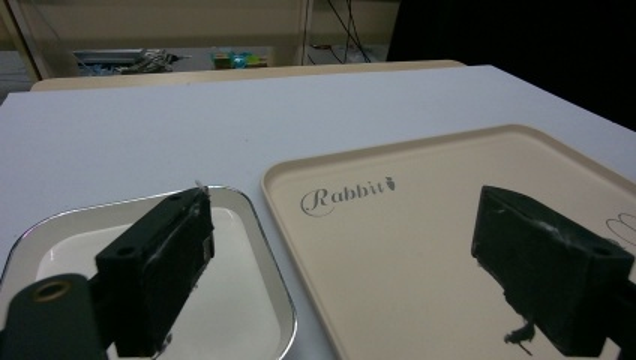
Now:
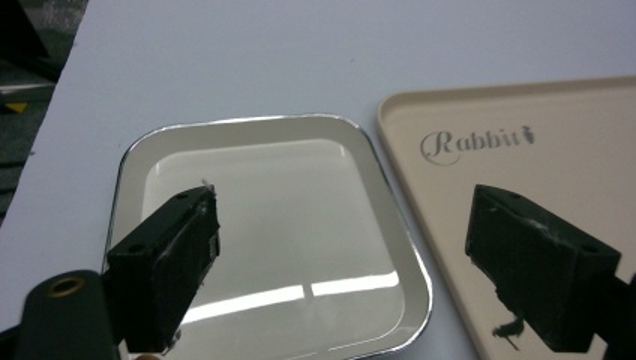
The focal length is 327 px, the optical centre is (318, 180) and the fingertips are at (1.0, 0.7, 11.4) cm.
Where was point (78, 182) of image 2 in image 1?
out of view
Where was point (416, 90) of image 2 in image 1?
[295, 158]
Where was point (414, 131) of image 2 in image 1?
[296, 191]
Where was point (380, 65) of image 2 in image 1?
[267, 141]
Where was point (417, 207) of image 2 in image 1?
[293, 254]
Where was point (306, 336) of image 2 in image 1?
out of view
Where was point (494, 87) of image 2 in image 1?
[360, 149]
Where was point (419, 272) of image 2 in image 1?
[291, 316]
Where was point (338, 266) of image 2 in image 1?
[222, 315]
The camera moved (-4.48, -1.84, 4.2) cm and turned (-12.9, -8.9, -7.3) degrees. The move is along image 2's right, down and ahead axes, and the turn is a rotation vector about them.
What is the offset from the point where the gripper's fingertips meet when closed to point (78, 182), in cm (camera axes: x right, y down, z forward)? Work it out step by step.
In image 1: out of view, so can't triangulate
Depth ≈ 19.7 cm
Right of the camera = (x - centre x) · depth / focal length = (78 - 318) · 19.7 / 327 = -14.5 cm
Down from the camera = (y - centre y) · depth / focal length = (182 - 180) · 19.7 / 327 = 0.1 cm
Offset = (right, down, depth) - fingertips = (-14.5, 0.1, 19.7) - (1.0, 0.7, 11.4) = (-15.5, -0.6, 8.3) cm
Between the fingers? no
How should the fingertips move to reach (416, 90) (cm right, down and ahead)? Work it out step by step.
In image 1: (295, 158)
Lens distortion: small
With the camera's turn undone = (295, 158) rotated by (12.9, 8.9, 7.3) degrees = (354, 82)
Shift in x = 354 - 416 = -62 px
Pixels from centre = 354 - 318 = 36 px
Depth = (focal length · move right - pixels from centre · move ahead) / shift = (327 · (-4.48) - 36 · 4.2) / (-62) = (-1464.96 - 151.2) / (-62) = -1616.16 / (-62) = 26.1 cm
Right of the camera = (x - centre x) · depth / focal length = (416 - 318) · 26.1 / 327 = 7.8 cm
Down from the camera = (y - centre y) · depth / focal length = (90 - 180) · 26.1 / 327 = -7.2 cm
Offset = (right, down, depth) - fingertips = (7.8, -7.2, 26.1) - (1.0, 0.7, 11.4) = (6.8, -7.9, 14.7) cm
Between the fingers? no
